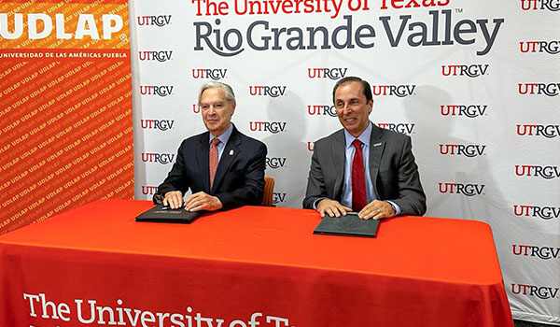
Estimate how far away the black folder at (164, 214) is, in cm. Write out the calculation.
Edge pixels: (141, 213), (200, 215)
Real size ≈ 27.3 cm
Size in pixels = √((200 - 141)² + (215 - 213)²) = 59 px
Focal length ≈ 460 px
Depth = focal length × real size / size in pixels = 460 × 27.3 / 59 = 212.8 cm
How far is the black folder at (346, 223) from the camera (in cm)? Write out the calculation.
Edge pixels: (319, 222), (379, 226)
Real size ≈ 25.3 cm
Size in pixels = √((379 - 319)² + (226 - 222)²) = 60 px
Depth = focal length × real size / size in pixels = 460 × 25.3 / 60 = 194.0 cm
